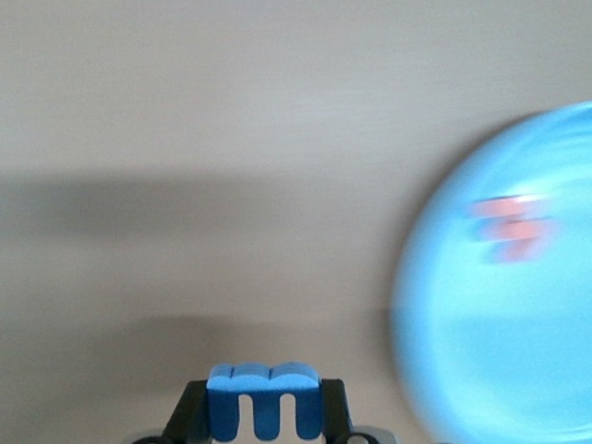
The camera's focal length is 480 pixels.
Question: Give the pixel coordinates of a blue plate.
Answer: (563, 426)

